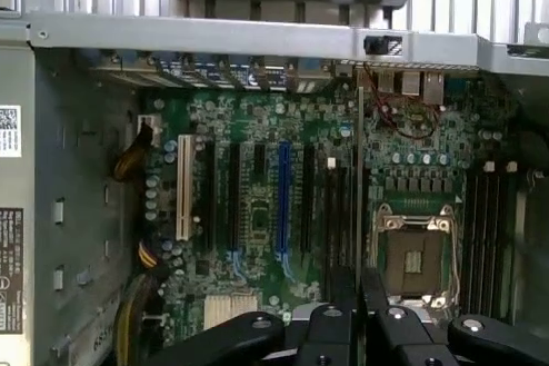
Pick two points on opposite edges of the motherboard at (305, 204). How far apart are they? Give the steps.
Physical size ~ 27.6 cm
Edge pixels: (142, 218), (465, 191)
Size in pixels = sqrt((465 - 142)**2 + (218 - 191)**2) = 324 px
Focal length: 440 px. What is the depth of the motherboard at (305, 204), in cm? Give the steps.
Depth = focal length * physical size / size in pixels = 440 * 27.6 / 324 = 37.5 cm
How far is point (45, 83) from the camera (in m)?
0.22
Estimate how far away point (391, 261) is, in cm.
38.3
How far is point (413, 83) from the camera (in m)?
0.35
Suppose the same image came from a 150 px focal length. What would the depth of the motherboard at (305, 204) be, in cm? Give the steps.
Depth = focal length * physical size / size in pixels = 150 * 27.6 / 324 = 12.8 cm
